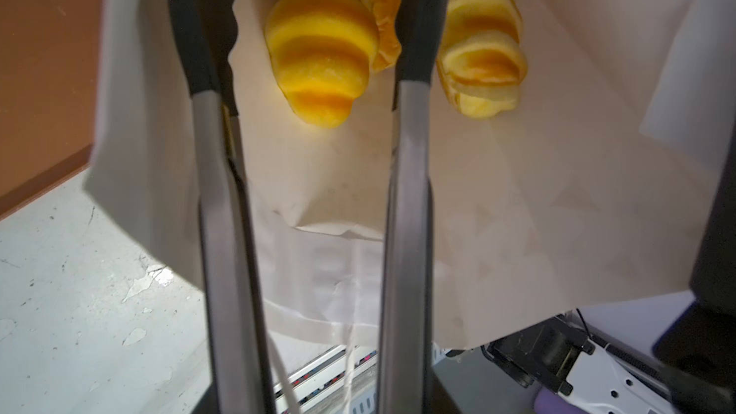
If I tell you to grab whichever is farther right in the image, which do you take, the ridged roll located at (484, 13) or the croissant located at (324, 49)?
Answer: the ridged roll
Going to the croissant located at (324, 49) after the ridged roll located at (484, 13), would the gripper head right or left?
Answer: left
